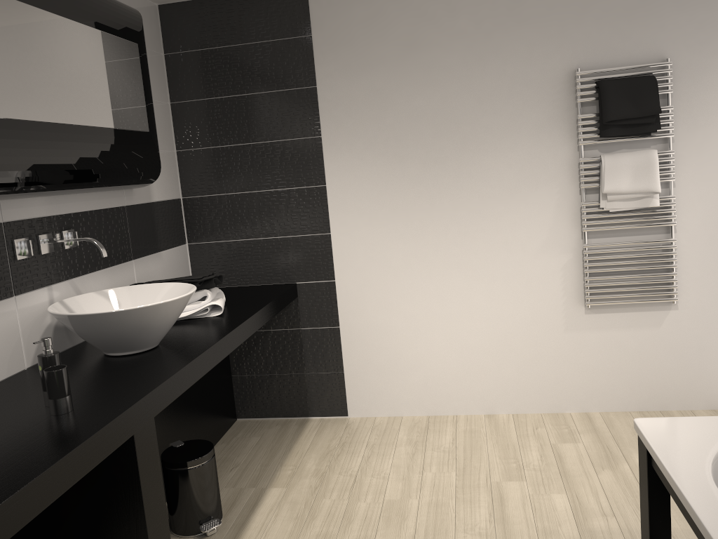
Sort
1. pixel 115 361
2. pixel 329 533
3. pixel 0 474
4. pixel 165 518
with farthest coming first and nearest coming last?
pixel 329 533, pixel 115 361, pixel 165 518, pixel 0 474

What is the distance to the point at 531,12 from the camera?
3287mm

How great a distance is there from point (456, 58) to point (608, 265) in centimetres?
140

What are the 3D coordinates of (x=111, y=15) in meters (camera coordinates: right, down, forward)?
(-1.05, -0.99, 2.65)

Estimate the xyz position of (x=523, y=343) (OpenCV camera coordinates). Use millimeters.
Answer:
(936, 537, 3538)

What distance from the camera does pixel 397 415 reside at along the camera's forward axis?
12.2 feet

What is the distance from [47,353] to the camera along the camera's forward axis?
189 cm

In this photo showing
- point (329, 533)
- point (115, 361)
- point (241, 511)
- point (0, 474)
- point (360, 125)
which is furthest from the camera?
point (360, 125)

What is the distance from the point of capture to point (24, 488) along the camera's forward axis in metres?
1.39

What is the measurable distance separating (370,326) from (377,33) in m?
1.66

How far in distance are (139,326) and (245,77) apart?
181cm

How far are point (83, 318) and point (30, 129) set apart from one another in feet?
2.21

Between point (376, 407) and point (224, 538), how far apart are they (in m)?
1.33

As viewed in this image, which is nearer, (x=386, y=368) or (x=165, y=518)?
(x=165, y=518)

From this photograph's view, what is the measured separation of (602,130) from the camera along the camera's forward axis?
10.6ft

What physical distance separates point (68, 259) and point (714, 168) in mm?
3188

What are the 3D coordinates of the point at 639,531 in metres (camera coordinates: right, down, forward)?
(1.08, 1.09, 2.40)

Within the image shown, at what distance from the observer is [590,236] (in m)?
3.40

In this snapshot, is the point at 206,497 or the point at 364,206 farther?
the point at 364,206

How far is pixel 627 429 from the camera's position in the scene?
129 inches

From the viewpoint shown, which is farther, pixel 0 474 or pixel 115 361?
pixel 115 361

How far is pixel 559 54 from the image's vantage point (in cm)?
329

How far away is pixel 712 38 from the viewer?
3167 millimetres
